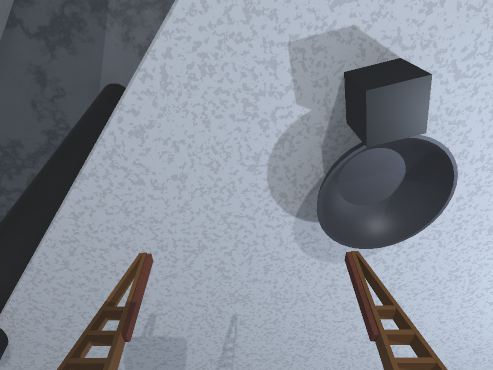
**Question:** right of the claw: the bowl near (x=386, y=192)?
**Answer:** Yes.

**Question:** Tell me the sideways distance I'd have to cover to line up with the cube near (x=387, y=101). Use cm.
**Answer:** Right by 9.4 cm.

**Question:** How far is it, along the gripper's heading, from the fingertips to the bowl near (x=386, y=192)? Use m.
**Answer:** Around 0.159 m.

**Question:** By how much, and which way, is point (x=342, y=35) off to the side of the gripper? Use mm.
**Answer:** Right by 68 mm.

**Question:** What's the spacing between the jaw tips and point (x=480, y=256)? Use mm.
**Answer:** Around 374 mm.

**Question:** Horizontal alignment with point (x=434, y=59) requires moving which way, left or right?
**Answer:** Right.

